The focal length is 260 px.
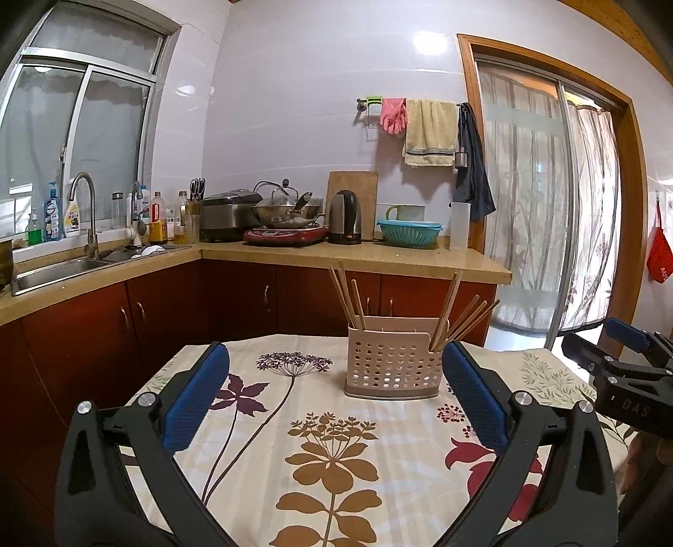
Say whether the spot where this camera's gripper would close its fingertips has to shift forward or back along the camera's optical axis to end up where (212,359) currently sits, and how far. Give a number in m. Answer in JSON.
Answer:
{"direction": "back", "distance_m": 0.037}

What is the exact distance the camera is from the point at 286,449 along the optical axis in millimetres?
315

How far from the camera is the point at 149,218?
1.056m

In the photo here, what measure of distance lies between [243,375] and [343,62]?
1591 mm

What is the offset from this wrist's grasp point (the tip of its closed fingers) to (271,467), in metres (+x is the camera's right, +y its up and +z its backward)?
(-0.090, -0.237, -0.146)

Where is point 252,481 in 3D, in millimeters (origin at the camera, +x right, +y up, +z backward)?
(-112, -278, -247)

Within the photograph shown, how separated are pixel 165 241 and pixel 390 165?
122.8 centimetres

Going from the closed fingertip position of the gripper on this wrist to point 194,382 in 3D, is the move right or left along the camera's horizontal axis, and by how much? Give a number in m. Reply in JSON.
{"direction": "left", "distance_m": 0.051}

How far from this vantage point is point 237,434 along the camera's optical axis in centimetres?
33.0

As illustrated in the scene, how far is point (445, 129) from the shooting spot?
3.394ft

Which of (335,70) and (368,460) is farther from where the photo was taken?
(335,70)

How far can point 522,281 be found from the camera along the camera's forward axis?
1.291 m

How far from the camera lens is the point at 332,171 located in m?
1.312

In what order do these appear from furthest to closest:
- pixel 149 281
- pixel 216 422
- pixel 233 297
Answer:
pixel 233 297, pixel 149 281, pixel 216 422

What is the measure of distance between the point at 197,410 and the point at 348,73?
160.1cm

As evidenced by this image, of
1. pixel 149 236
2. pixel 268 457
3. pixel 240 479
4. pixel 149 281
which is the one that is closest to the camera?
pixel 240 479

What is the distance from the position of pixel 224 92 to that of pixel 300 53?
59.7 cm

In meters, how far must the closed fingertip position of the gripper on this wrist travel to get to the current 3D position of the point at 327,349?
0.529

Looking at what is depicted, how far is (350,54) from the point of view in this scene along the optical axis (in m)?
1.121

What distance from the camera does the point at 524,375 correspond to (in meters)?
0.454

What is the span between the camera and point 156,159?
3.767ft

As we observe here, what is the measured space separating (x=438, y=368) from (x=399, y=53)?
155.3cm

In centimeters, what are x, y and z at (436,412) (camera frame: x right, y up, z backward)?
(18.2, -25.3, -39.4)

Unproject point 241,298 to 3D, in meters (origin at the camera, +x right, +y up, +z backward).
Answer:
(-0.367, -0.104, -0.954)

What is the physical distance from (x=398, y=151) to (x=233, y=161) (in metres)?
1.015

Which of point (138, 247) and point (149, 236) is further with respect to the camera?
point (149, 236)

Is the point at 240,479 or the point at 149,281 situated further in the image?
the point at 149,281
